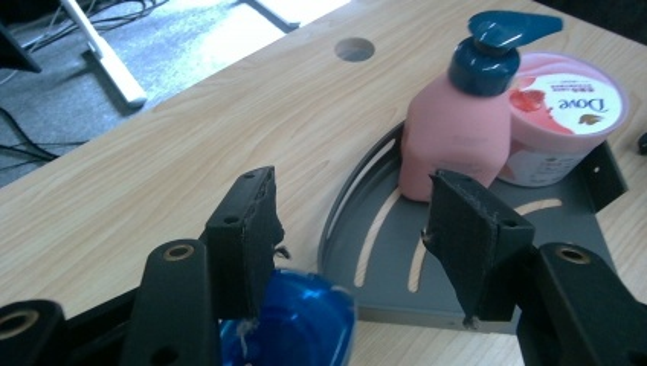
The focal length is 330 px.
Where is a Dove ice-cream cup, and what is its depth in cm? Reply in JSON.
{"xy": [569, 107], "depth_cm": 24.5}
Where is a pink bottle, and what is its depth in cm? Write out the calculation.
Location: (457, 125)
Endpoints: (428, 85), (509, 119)
Apparent size = √((509 - 428)² + (119 - 85)²) = 88 px
Actual size ≈ 5.6 cm
Distance from the camera = focal length · actual size / apparent size = 330 · 5.6 / 88 = 21.0 cm
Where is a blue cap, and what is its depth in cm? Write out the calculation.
Location: (484, 66)
Endpoints: (470, 18), (519, 63)
Apparent size = √((519 - 470)² + (63 - 18)²) = 67 px
Actual size ≈ 3.8 cm
Distance from the camera = focal length · actual size / apparent size = 330 · 3.8 / 67 = 18.7 cm
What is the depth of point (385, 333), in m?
0.23
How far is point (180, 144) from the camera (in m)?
0.34
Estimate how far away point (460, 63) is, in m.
0.19
